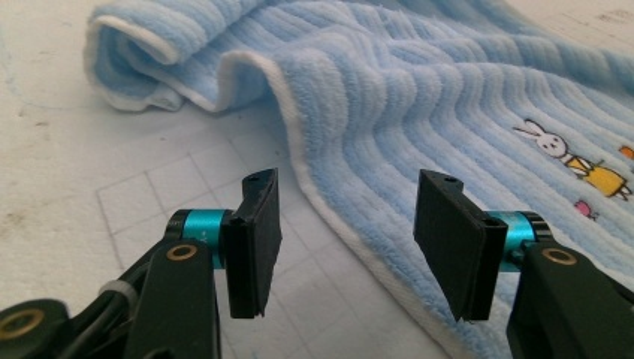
1. Does the spot at x=5, y=181 lie farther from the camera than the spot at x=570, y=20?
No
2. How much extra distance from the camera does the spot at x=574, y=213 have compared with the spot at x=32, y=274?
0.040 meters
3. Tell me the distance between the camera and the spot at x=66, y=114.
0.159 meters
4. For this image, determine the depth of the spot at x=63, y=184.
0.134 meters
5. the depth at the spot at x=388, y=94?
0.157 meters
